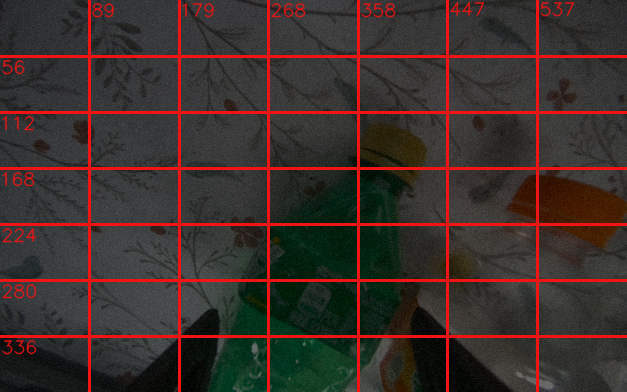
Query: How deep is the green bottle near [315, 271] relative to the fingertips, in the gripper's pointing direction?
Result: 8 millimetres along the approach axis.
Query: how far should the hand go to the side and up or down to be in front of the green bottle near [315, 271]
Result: Adjust 2 millimetres right and 20 millimetres up.
